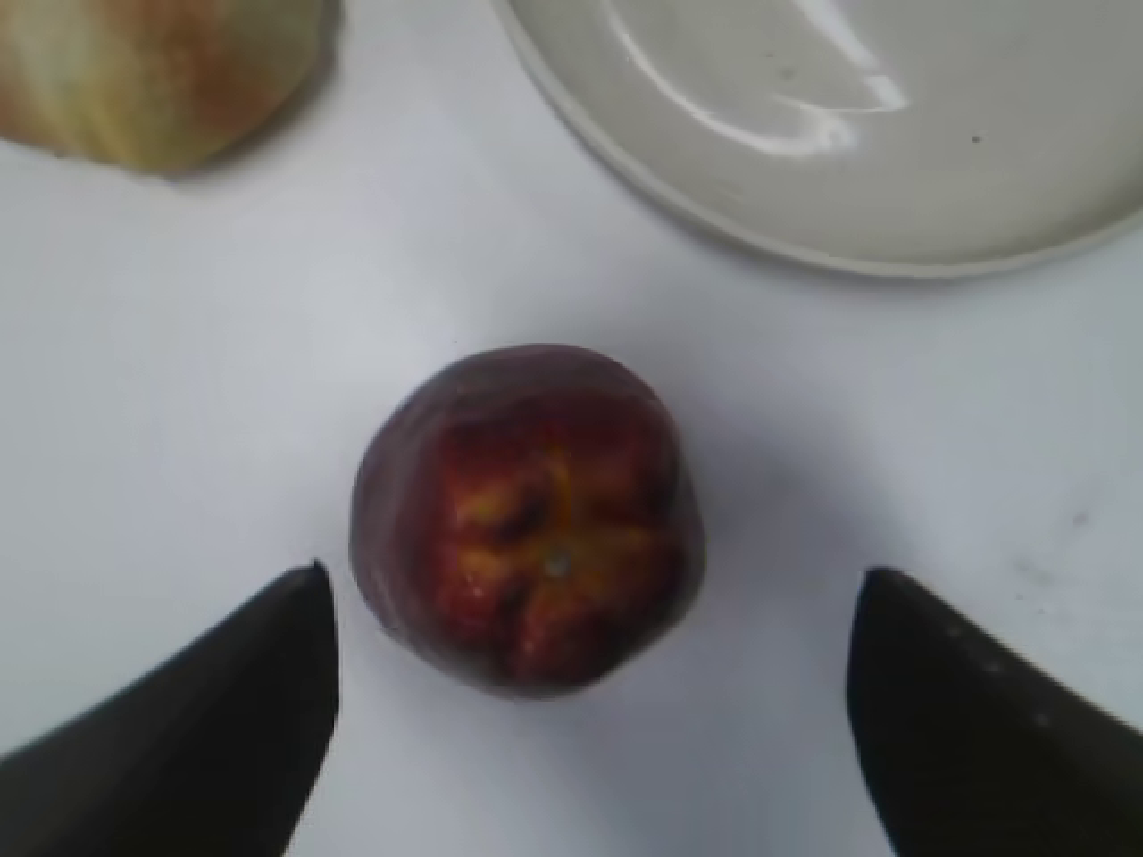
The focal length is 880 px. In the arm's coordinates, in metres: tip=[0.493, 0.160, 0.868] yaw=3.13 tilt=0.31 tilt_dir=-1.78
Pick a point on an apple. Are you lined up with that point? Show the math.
Apple: pixel (525, 516)
Where the gripper would land: (581, 603)
Offset right in the picture ~ -0.008 m
Offset up in the picture ~ 0.013 m
Picture right, in the arm's axes = (cos(yaw), sin(yaw)) = (cos(3.13), sin(3.13)) = (-1.000, 0.012)
Picture up, in the arm's axes = (-sin(yaw), cos(yaw)) = (-0.012, -1.000)
Move = offset right * picture right + offset up * picture up = -0.008 * (-1.000, 0.012) + 0.013 * (-0.012, -1.000) = (0.008, -0.013) m
Goal = tip + move = (0.493, 0.160) + (0.008, -0.013) = (0.501, 0.147) m
Distance to move = sqrt(0.008**2 + (-0.013)**2) = 0.015 m
Lined up (within 0.02 m)? 0.015 < 0.02, so yes
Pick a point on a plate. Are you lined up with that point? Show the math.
Plate: pixel (859, 231)
Where the gripper would land: (581, 603)
Offset right in the picture ~ 0.067 m
Offset up in the picture ~ 0.065 m
Picture right, in the arm's axes = (cos(yaw), sin(yaw)) = (cos(3.13), sin(3.13)) = (-1.000, 0.012)
Picture up, in the arm's axes = (-sin(yaw), cos(yaw)) = (-0.012, -1.000)
Move = offset right * picture right + offset up * picture up = 0.067 * (-1.000, 0.012) + 0.065 * (-0.012, -1.000) = (-0.068, -0.064) m
Goal = tip + move = (0.493, 0.160) + (-0.068, -0.064) = (0.425, 0.096) m
Distance to move = sqrt((-0.068)**2 + (-0.064)**2) = 0.093 m
Lined up (within 0.02 m)? 0.093 >= 0.02, so no
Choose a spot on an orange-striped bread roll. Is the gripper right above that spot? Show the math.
Orange-striped bread roll: pixel (161, 79)
Where the gripper would land: (581, 603)
Offset right in the picture ~ -0.076 m
Offset up in the picture ~ 0.087 m
Picture right, in the arm's axes = (cos(yaw), sin(yaw)) = (cos(3.13), sin(3.13)) = (-1.000, 0.012)
Picture up, in the arm's axes = (-sin(yaw), cos(yaw)) = (-0.012, -1.000)
Move = offset right * picture right + offset up * picture up = -0.076 * (-1.000, 0.012) + 0.087 * (-0.012, -1.000) = (0.075, -0.088) m
Goal = tip + move = (0.493, 0.160) + (0.075, -0.088) = (0.568, 0.072) m
Distance to move = sqrt(0.075**2 + (-0.088)**2) = 0.116 m
Lined up (within 0.02 m)? 0.116 >= 0.02, so no
